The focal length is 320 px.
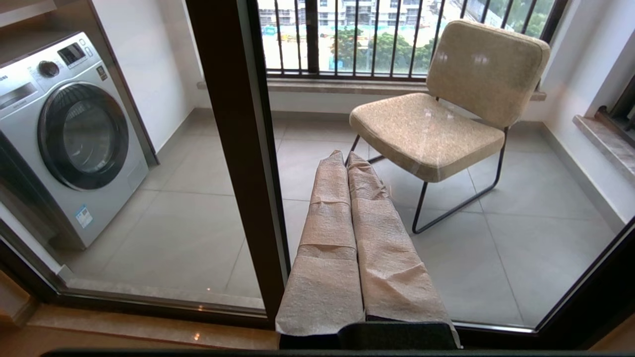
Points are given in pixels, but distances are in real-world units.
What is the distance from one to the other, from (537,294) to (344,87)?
4.860 feet

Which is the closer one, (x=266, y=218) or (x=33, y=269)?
(x=266, y=218)

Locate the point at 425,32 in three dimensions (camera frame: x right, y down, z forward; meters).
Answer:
(0.623, -0.906, 1.830)

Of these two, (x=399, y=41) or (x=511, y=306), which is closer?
(x=511, y=306)

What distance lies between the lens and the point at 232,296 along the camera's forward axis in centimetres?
126.0

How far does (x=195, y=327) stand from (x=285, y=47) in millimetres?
1666

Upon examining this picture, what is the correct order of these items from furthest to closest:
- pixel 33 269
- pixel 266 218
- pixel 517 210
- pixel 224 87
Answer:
pixel 517 210 → pixel 33 269 → pixel 266 218 → pixel 224 87

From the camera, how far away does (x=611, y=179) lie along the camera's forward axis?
151.8cm

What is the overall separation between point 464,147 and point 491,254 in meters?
0.496

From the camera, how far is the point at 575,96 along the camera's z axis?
1789mm

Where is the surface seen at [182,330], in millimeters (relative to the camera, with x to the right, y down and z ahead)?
(-505, 530, 1210)

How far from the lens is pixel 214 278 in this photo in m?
1.300

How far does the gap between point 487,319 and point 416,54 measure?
147.9 cm

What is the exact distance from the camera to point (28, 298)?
126.1 cm

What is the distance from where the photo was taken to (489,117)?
4.988ft

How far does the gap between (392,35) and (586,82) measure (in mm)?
1074

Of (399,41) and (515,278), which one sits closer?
(515,278)

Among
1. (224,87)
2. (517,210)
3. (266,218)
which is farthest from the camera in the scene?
(517,210)

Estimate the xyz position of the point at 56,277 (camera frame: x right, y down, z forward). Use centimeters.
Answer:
(-105.0, 35.0, 129.2)

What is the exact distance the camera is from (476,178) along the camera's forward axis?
177.3 centimetres

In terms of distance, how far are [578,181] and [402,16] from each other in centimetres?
131.7

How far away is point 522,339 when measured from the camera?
3.538ft

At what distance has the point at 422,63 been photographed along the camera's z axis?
76.36 inches
